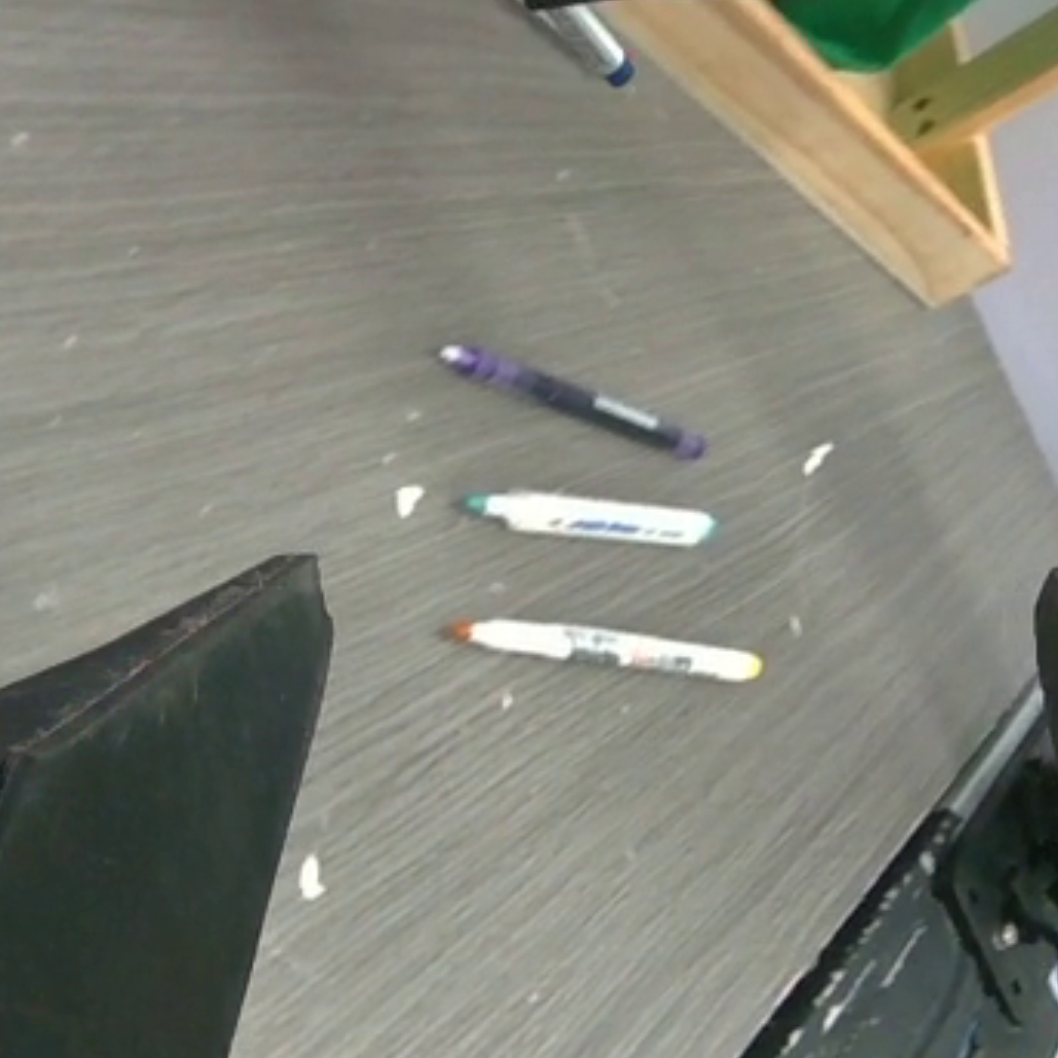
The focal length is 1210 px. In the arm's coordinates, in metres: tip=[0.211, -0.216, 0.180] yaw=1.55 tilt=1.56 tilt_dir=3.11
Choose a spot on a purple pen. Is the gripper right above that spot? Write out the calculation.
Purple pen: pixel (482, 365)
Spot straight below the gripper: (57, 879)
Gap right in the image ≈ 0.069 m
Gap up in the image ≈ 0.176 m
Image right, in the arm's axes = (cos(yaw), sin(yaw)) = (cos(1.55), sin(1.55)) = (0.021, 1.000)
Image up, in the arm's axes = (-sin(yaw), cos(yaw)) = (-1.000, 0.021)
Move = gap right × image right + gap up × image up = 0.069 × (0.021, 1.000) + 0.176 × (-1.000, 0.021) = (-0.175, 0.073) m
Goal = tip + move = (0.211, -0.216) + (-0.175, 0.073) = (0.036, -0.143) m
Distance to move = √((-0.175)² + 0.073²) = 0.190 m
Lined up (within 0.02 m)? 0.190 ≥ 0.02, so no
